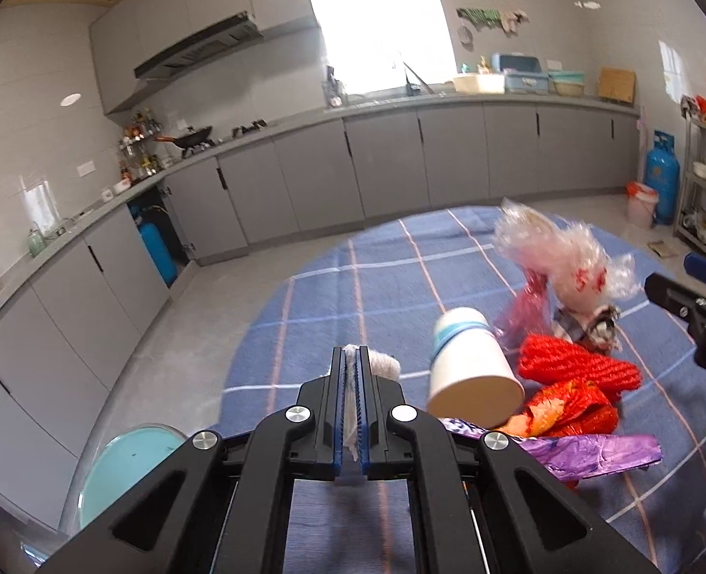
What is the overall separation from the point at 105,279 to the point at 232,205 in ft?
3.10

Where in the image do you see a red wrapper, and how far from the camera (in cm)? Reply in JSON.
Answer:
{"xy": [565, 408], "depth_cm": 13.5}

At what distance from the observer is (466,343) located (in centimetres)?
20.0

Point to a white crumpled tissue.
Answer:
(383, 365)

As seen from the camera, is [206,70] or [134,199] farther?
[206,70]

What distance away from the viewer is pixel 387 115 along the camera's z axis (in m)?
1.49

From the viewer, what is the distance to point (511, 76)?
1.48 meters

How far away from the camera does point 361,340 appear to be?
0.30 metres

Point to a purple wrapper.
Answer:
(594, 451)

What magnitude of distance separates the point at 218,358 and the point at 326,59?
6.816ft

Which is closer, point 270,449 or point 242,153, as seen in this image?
point 270,449

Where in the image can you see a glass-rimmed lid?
[128, 472]

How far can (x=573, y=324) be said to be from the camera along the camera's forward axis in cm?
19.3

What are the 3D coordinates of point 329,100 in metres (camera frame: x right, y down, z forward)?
(-0.170, -1.360, 1.867)

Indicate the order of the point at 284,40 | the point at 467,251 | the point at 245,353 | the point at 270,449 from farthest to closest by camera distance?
the point at 284,40 > the point at 467,251 > the point at 245,353 > the point at 270,449

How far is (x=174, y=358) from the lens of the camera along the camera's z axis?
1246mm

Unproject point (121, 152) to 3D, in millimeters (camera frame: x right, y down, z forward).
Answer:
(-1882, -1087, 1698)

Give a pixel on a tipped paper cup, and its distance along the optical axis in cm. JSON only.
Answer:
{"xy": [471, 374], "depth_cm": 17.0}

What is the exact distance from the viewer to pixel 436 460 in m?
0.06

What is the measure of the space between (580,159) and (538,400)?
7.653 ft

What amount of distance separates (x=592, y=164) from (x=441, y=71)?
4.446 ft

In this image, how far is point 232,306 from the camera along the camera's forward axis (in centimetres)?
151.9
